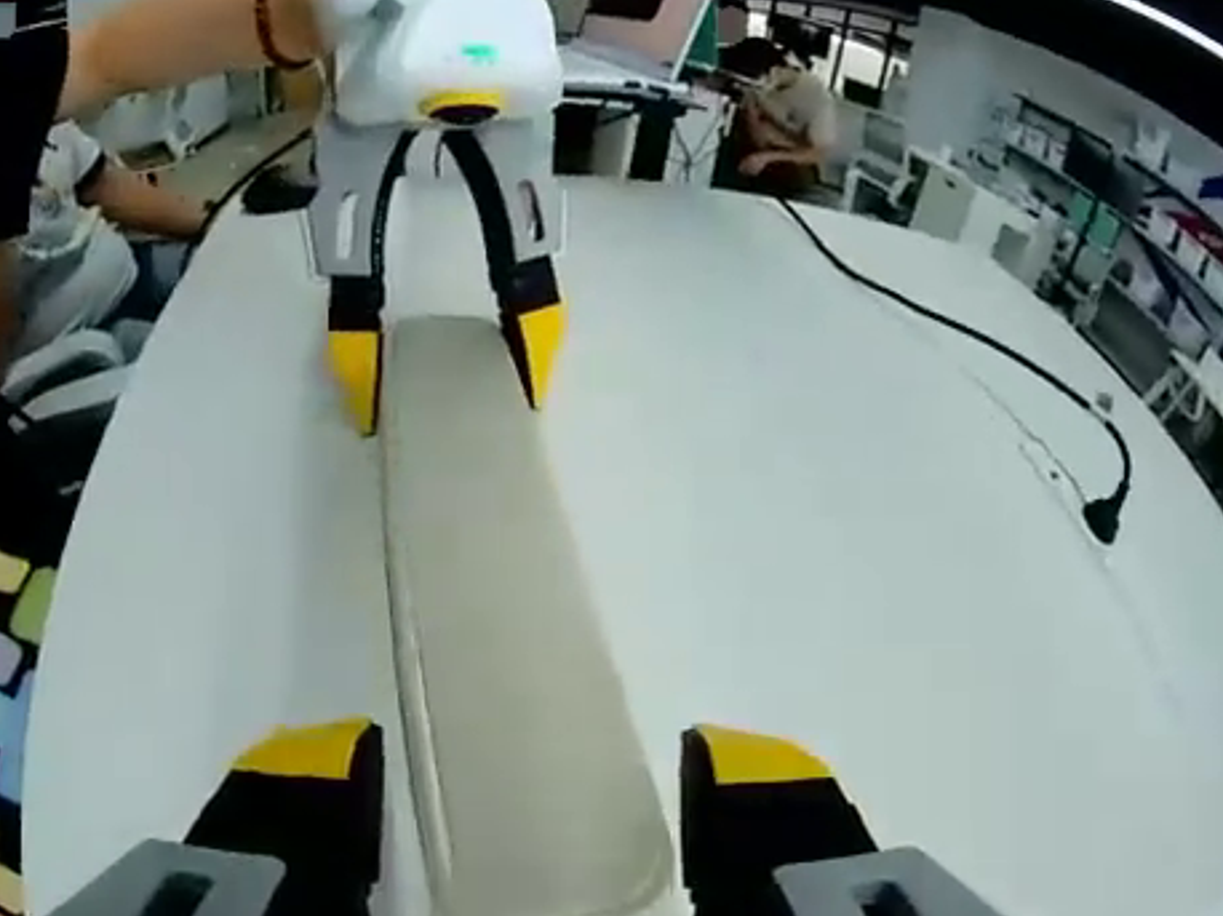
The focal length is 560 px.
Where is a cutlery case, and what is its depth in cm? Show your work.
Position in the image: (503, 639)
Edge pixels: (400, 646), (595, 617)
Apparent span = √((595 − 400)² + (646 − 617)²) = 197 px
Physical span ≈ 5.1 cm
Distance = focal length × physical span ÷ apparent span = 560 × 5.1 ÷ 197 = 14.5 cm
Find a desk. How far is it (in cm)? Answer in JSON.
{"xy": [863, 532], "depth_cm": 22.9}
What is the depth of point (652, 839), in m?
0.10
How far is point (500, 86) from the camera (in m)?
0.14
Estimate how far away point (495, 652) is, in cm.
13.4
